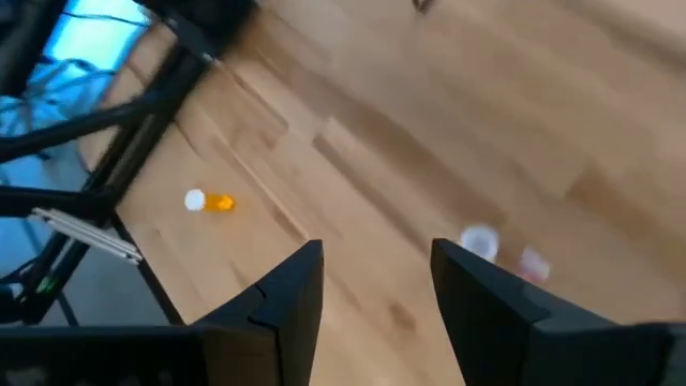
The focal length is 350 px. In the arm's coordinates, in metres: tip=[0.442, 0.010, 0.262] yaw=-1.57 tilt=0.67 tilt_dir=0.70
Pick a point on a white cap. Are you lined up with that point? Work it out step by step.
White cap: pixel (479, 239)
Going straight down, the gripper lands at: (483, 245)
Gap right in the picture: about 0.004 m
Gap up in the picture: about 0.005 m
Picture right, in the arm's axes = (cos(yaw), sin(yaw)) = (cos(-1.57), sin(-1.57)) = (0.001, -1.000)
Picture up, in the arm's axes = (-sin(yaw), cos(yaw)) = (1.000, 0.001)
Move = gap right * picture right + gap up * picture up = 0.004 * (0.001, -1.000) + 0.005 * (1.000, 0.001) = (0.005, -0.004) m
New position = tip + move = (0.442, 0.010) + (0.005, -0.004) = (0.447, 0.006) m
Distance to move = sqrt(0.005^2 + (-0.004)^2) = 0.006 m
Lined up (within 0.02 m)? 0.006 < 0.02, so yes
